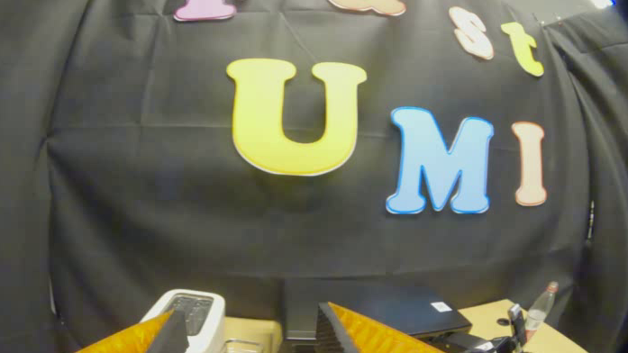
depth to the spot at pixel <16, 68>: 346 mm
camera depth of the spot at pixel <72, 206>: 558 mm
the spot at pixel <476, 131>/the spot at pixel <132, 52> farther from lens: the spot at pixel <476, 131>
measured depth of the spot at pixel <287, 271>: 699 mm
distance from camera to the spot at pixel <319, 240>: 708 mm
range the spot at pixel <16, 68> to the spot at pixel <319, 240>: 907 mm
distance camera to the spot at pixel <422, 4>: 756 mm
Euclidean the spot at pixel <476, 131>–the spot at pixel <422, 4>: 498 mm
